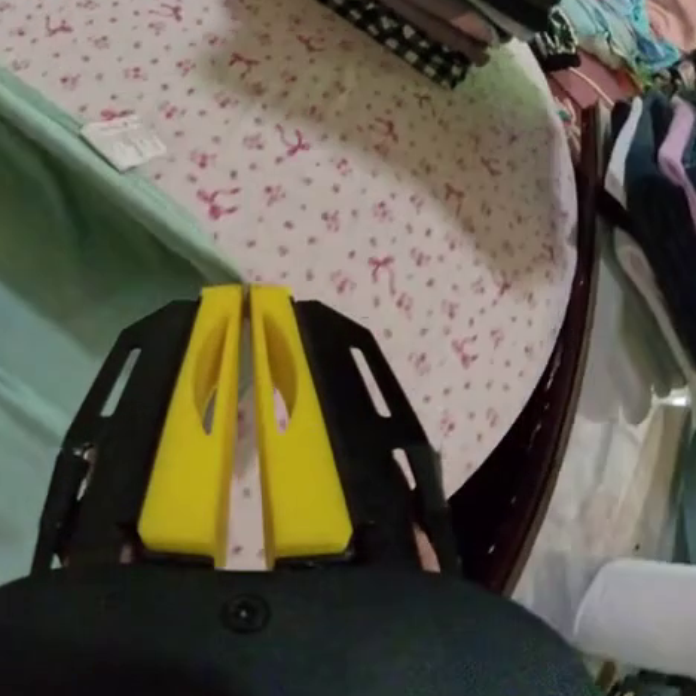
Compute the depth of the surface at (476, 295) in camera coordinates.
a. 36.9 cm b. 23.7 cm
a
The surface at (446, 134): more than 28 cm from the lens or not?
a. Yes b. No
a
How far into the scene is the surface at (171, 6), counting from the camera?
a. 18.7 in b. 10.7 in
b
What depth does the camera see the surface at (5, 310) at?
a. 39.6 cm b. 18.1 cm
b
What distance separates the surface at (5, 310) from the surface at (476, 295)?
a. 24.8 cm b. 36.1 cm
b
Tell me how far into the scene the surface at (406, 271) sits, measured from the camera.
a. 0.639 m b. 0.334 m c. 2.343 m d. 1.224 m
b
